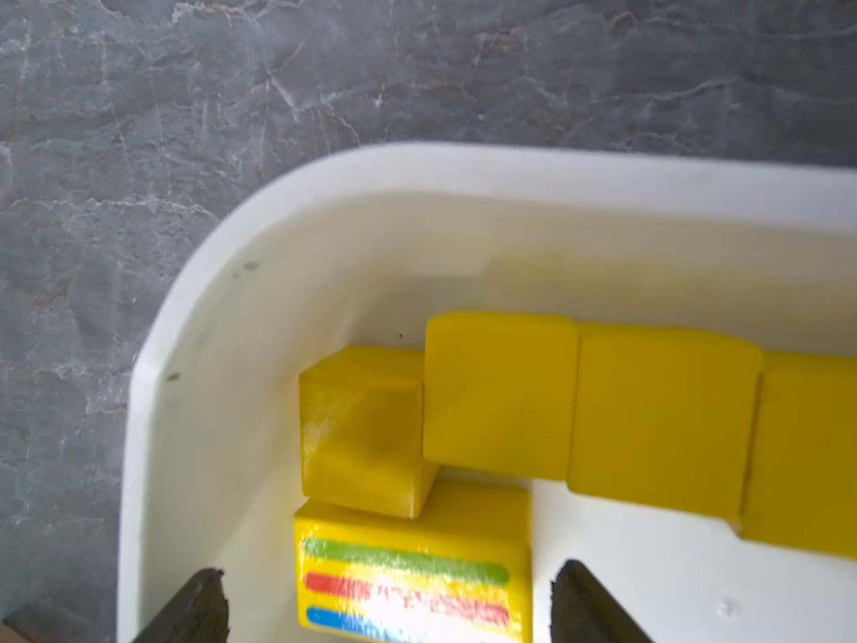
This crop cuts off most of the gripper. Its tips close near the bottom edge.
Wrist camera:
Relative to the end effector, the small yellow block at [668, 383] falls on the right.
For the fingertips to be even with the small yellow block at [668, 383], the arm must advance 12 mm.
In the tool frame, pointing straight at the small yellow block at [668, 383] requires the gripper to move up.
